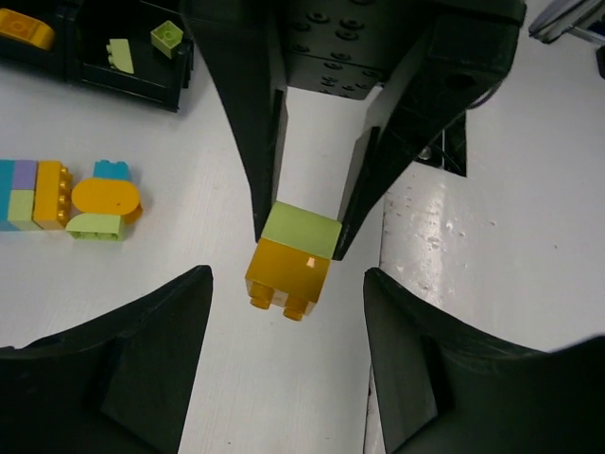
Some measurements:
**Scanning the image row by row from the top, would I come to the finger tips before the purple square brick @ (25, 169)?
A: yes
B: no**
B

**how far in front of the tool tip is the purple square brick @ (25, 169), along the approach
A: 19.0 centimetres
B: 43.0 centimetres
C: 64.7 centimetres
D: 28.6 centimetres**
A

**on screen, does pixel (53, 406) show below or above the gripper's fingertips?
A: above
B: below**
B

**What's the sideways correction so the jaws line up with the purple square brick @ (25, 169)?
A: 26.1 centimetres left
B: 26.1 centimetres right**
A

